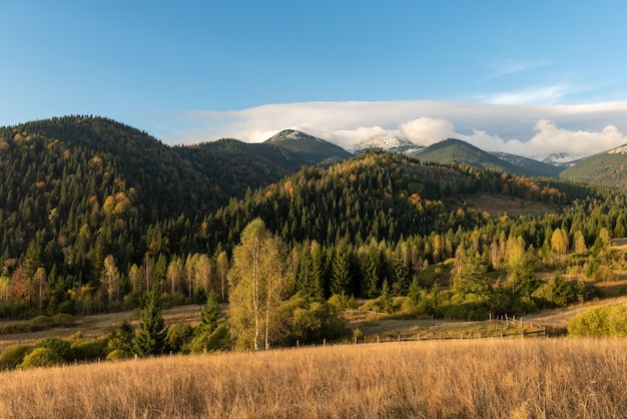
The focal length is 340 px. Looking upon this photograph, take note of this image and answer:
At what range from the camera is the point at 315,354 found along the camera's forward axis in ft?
40.8

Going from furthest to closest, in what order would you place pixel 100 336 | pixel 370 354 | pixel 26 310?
1. pixel 26 310
2. pixel 100 336
3. pixel 370 354

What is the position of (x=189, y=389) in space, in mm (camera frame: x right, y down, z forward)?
(-2645, 3844, 7258)

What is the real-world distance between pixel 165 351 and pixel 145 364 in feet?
88.1

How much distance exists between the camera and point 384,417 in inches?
189

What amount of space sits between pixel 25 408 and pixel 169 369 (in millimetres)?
3819

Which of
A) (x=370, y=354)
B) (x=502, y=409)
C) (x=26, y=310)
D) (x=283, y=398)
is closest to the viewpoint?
(x=502, y=409)

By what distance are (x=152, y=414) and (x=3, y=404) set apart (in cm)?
313

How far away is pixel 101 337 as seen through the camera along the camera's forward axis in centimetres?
4775

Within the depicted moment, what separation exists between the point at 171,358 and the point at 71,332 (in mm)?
57353

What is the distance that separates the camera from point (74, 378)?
9570 mm

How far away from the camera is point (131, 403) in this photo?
6.32m

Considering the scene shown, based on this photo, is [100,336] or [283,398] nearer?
[283,398]

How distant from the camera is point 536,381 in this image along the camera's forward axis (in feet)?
19.4

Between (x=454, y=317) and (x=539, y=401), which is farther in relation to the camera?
(x=454, y=317)

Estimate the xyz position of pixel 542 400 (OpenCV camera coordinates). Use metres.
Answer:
(3.44, 2.87, 5.10)

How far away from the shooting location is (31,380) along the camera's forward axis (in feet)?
32.4

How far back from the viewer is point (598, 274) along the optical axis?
67.3 metres

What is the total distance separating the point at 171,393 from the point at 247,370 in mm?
2163

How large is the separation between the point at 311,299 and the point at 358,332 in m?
17.9

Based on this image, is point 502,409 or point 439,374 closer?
point 502,409

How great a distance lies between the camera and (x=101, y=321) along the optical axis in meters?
67.7

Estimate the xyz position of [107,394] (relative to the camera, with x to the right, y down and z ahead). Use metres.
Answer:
(-4.11, 3.69, 6.78)
